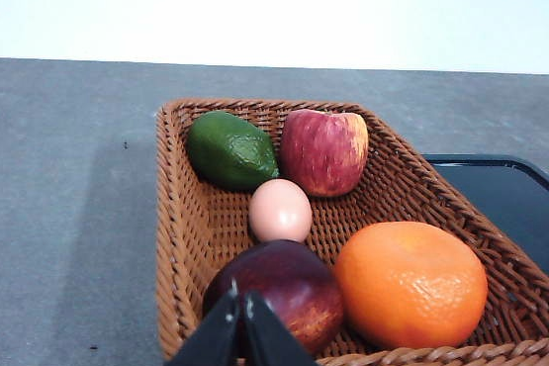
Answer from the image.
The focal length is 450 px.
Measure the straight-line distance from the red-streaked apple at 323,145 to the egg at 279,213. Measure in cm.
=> Roughly 7.6 centimetres
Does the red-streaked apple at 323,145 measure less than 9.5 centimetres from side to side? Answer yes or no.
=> Yes
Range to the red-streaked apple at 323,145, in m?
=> Roughly 0.336 metres
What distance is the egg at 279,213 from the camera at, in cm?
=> Roughly 29.1 centimetres
